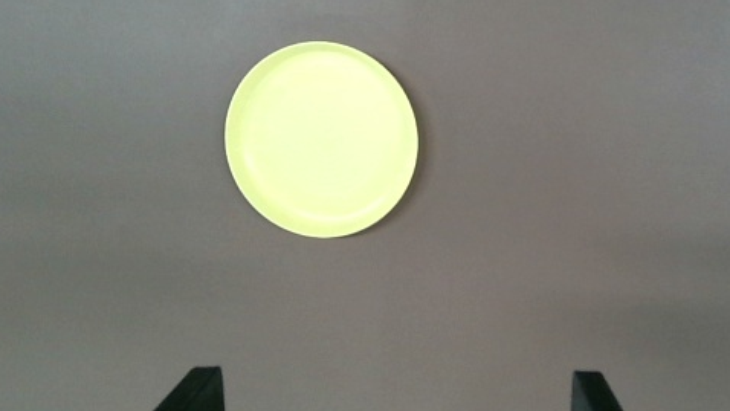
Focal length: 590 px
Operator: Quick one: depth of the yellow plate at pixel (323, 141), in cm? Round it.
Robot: It's roughly 57 centimeters from the lens.
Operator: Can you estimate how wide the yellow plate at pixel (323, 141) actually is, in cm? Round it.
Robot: Around 19 centimeters, I'd say.
